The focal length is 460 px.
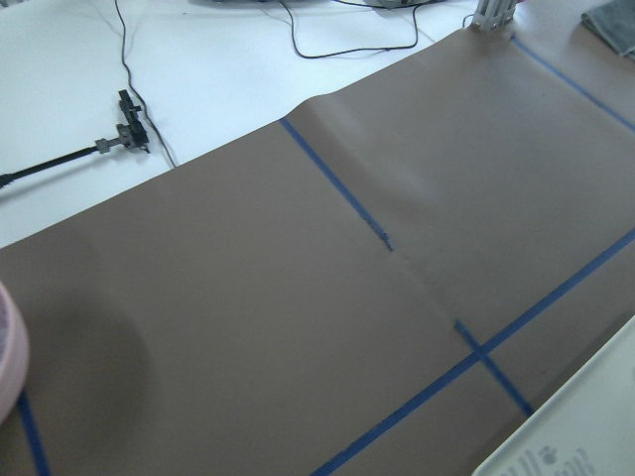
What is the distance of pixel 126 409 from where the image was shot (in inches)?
17.33

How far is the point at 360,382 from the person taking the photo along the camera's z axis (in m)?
0.456

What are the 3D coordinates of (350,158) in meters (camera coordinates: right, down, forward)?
(0.043, -0.108, 0.603)

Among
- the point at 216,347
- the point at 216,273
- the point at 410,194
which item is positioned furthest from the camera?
the point at 410,194

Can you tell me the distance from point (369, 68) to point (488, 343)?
1.501 ft

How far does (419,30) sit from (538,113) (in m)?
0.255

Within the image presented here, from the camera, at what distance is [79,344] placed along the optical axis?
1.548 ft

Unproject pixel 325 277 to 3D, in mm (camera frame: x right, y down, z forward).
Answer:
(9, 41, 515)

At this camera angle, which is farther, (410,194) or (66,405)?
(410,194)

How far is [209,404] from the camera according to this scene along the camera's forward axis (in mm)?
444

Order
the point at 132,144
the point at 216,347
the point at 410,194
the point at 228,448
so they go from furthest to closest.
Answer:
the point at 132,144 → the point at 410,194 → the point at 216,347 → the point at 228,448

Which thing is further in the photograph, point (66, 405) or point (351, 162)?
point (351, 162)

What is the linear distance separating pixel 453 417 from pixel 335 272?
0.190 meters

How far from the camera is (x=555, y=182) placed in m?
0.588

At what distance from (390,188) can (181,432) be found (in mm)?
360

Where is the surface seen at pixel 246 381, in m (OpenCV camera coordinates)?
(-0.070, 0.139, 0.456)

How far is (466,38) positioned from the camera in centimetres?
73.5

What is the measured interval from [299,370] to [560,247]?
0.335 meters

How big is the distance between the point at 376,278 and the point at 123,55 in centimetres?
55.2

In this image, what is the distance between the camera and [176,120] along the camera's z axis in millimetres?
657

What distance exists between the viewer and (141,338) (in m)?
0.476

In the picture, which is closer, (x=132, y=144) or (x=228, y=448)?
(x=228, y=448)

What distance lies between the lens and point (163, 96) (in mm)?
684
